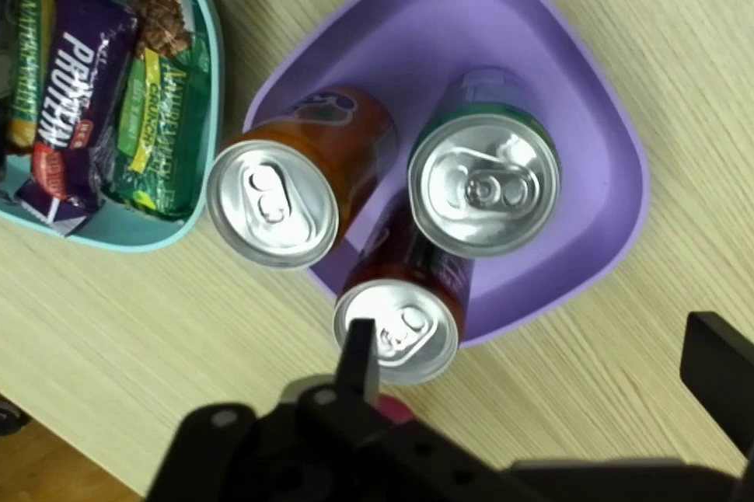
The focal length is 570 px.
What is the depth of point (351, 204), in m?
0.227
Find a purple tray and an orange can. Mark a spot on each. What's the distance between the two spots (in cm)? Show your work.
Purple tray: at (392, 47), depth ≈ 28.3 cm
Orange can: at (296, 176), depth ≈ 21.0 cm
Offset across the image ≈ 8.3 cm
Depth offset = 28.3 − 21.0 = 7.3 cm
Distance = √(offset across the image² + depth offset²) = √(8.3² + 7.3²) = 11.1 cm
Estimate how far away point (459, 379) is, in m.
0.385
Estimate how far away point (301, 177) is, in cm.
21.0
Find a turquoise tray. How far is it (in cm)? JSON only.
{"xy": [120, 230], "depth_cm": 34.1}
